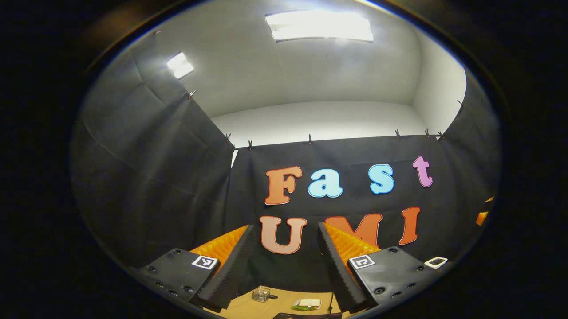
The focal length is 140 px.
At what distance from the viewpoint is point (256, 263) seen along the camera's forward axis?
0.61 metres

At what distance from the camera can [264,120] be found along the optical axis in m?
2.15

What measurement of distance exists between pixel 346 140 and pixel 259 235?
2.888 ft

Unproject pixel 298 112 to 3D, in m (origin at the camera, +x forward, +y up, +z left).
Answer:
(2.074, 0.862, -0.225)

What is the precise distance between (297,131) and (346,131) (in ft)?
2.14

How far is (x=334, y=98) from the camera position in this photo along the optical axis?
6.738ft

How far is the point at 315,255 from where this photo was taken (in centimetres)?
55.4

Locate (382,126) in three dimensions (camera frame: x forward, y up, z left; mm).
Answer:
(1544, 538, -1360)

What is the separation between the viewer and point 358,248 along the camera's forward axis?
2.99 inches

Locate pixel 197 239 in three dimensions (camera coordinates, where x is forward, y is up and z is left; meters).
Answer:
(0.543, -0.496, 0.475)

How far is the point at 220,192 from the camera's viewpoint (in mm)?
839

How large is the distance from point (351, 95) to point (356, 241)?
8.262 feet

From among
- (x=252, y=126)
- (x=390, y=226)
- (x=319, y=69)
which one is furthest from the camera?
(x=252, y=126)

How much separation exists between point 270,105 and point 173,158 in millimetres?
2146

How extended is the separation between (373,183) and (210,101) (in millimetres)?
2824

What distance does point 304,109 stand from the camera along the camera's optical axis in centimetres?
208.5

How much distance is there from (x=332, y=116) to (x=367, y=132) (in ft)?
1.91

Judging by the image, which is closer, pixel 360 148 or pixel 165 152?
pixel 165 152

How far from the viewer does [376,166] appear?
2.223 feet

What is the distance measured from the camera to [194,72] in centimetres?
159.0

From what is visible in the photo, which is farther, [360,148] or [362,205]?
[360,148]

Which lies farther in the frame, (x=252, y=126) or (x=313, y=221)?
(x=252, y=126)

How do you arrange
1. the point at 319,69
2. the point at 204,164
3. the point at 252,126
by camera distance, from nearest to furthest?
the point at 204,164, the point at 319,69, the point at 252,126
